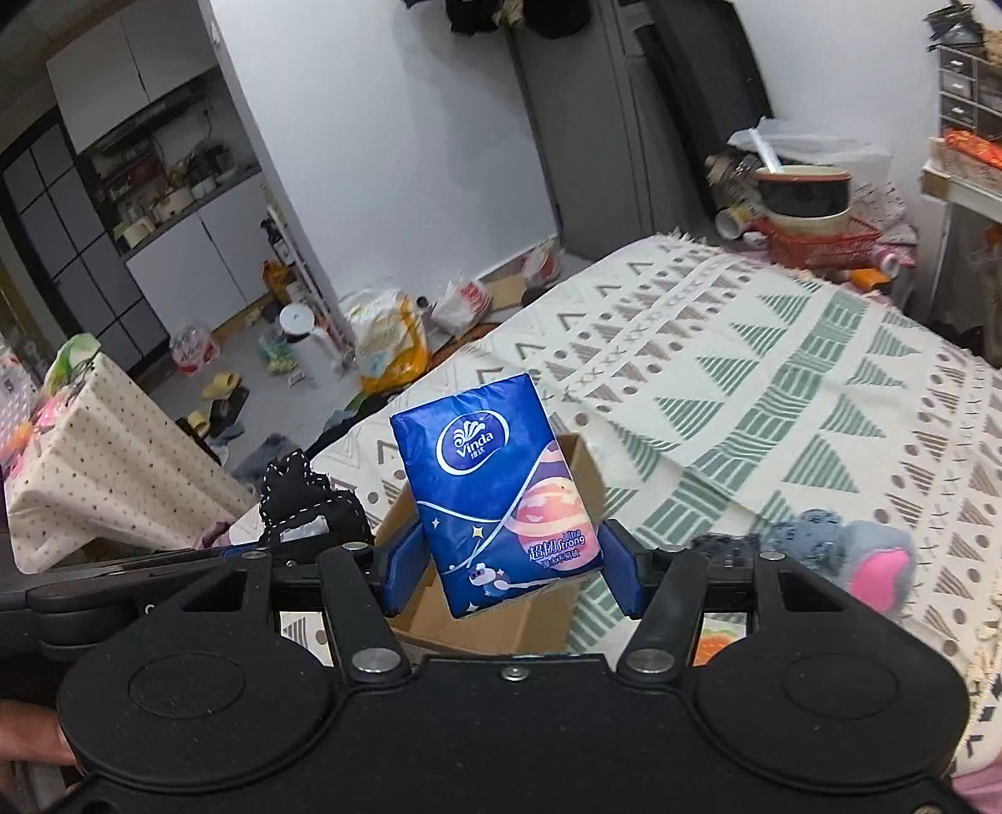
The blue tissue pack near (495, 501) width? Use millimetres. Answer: 45 millimetres
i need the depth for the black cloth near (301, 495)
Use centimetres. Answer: 19.4 centimetres
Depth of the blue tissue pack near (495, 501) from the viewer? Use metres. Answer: 0.129 metres
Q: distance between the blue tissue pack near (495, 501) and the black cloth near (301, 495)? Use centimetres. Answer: 11.3 centimetres
